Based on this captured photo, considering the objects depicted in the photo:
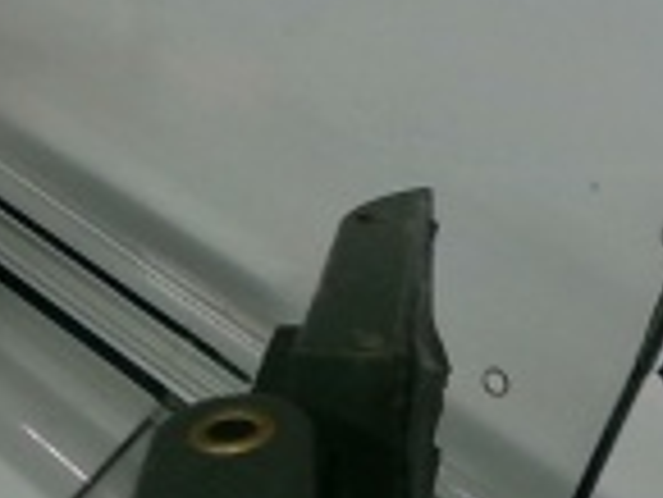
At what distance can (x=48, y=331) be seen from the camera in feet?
0.62

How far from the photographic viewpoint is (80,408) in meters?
0.18

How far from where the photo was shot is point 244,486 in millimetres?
65

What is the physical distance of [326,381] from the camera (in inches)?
2.96

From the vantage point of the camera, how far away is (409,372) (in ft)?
0.25

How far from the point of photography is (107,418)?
0.18 meters

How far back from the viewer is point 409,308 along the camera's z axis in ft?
0.27
